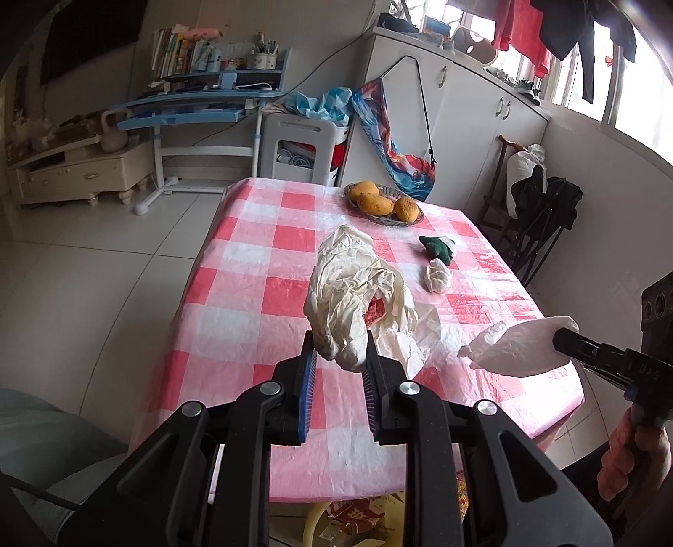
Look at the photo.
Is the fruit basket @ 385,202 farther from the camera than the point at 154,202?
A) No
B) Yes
A) No
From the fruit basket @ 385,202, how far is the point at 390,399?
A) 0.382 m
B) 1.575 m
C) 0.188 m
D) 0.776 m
A) 0.382 m
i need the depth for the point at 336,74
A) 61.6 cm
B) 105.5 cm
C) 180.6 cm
B) 105.5 cm
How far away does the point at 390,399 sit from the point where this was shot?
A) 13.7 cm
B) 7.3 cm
B) 7.3 cm
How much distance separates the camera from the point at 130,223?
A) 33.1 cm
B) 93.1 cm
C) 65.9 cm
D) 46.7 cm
B) 93.1 cm
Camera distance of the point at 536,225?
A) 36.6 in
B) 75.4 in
A) 36.6 in
